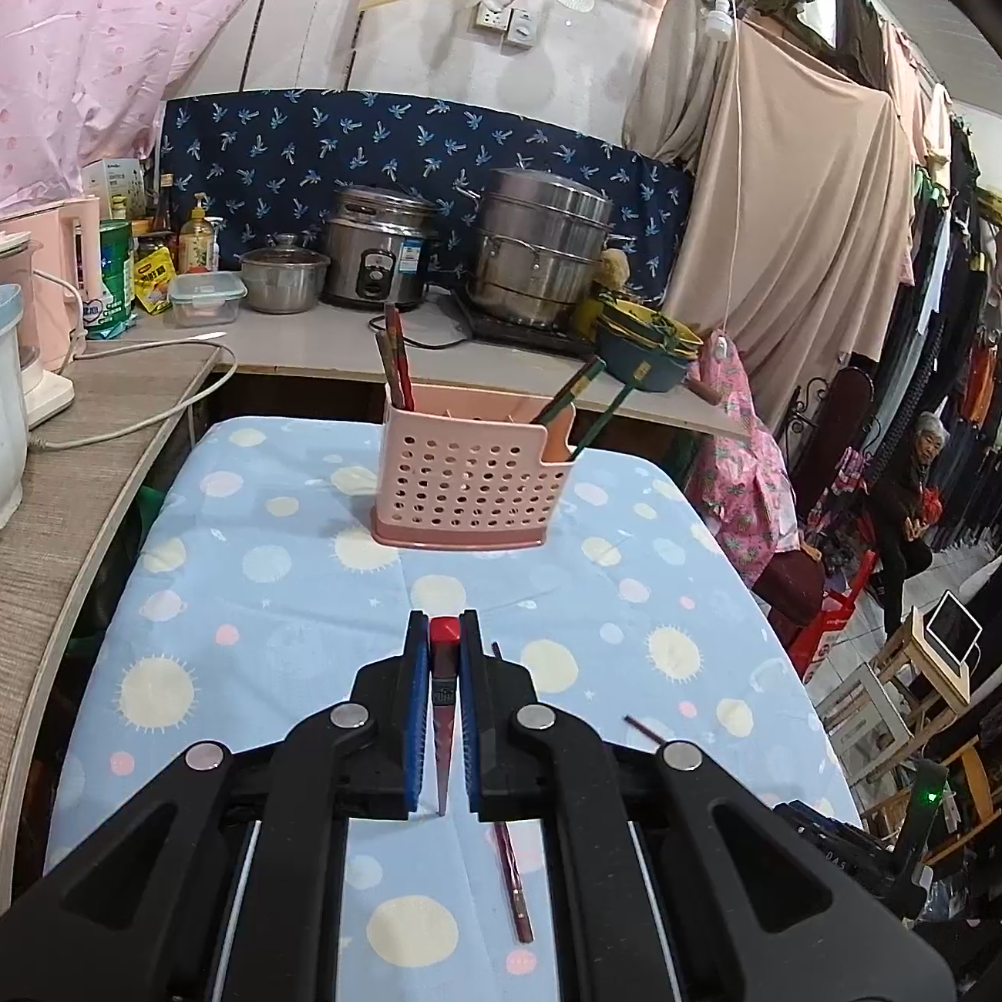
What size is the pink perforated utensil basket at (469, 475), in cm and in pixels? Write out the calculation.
Physical size ≈ 18.1 cm
Edges: (380, 462), (565, 481)
Size in the image = √((565 − 380)² + (481 − 462)²) = 186 px
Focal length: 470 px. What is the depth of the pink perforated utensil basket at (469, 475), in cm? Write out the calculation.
Distance from the camera = focal length × physical size ÷ size in the image = 470 × 18.1 ÷ 186 = 45.7 cm
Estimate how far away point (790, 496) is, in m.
1.06
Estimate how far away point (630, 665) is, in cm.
39.0
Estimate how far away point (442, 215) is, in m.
1.07
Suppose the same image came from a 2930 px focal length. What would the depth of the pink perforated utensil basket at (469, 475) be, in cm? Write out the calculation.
Distance from the camera = focal length × physical size ÷ size in the image = 2930 × 18.1 ÷ 186 = 285.1 cm
